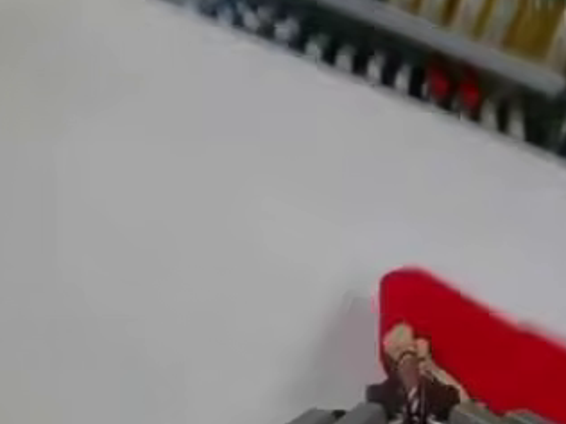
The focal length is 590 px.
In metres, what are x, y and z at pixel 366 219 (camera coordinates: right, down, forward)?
(0.054, 0.005, 0.378)

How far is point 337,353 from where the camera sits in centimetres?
27.1

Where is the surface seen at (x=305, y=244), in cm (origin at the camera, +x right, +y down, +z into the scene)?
(1.4, 1.9, 33.9)

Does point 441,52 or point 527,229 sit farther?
point 441,52

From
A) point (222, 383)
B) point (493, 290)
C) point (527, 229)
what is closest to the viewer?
point (222, 383)

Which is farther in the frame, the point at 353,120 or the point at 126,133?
the point at 353,120

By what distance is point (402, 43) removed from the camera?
151.9cm

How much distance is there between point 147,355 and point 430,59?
1369mm

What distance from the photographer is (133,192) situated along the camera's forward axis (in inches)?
13.43

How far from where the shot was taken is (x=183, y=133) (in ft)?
1.355

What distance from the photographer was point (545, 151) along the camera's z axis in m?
1.262

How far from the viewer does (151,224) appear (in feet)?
1.051

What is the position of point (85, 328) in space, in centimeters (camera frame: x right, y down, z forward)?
(-7.9, 4.8, 25.2)

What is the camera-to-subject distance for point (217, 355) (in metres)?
0.255

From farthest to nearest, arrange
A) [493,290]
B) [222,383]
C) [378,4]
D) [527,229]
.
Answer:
[378,4] > [527,229] > [493,290] > [222,383]

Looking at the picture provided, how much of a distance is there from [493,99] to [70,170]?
136.8cm

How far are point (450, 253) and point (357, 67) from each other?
109.8cm

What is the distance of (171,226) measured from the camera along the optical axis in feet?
1.058

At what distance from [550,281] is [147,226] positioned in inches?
10.06

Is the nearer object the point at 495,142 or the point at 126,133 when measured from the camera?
the point at 126,133

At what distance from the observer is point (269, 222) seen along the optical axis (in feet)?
1.141

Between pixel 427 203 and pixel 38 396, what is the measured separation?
0.283 metres

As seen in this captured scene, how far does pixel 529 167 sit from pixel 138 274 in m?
0.386
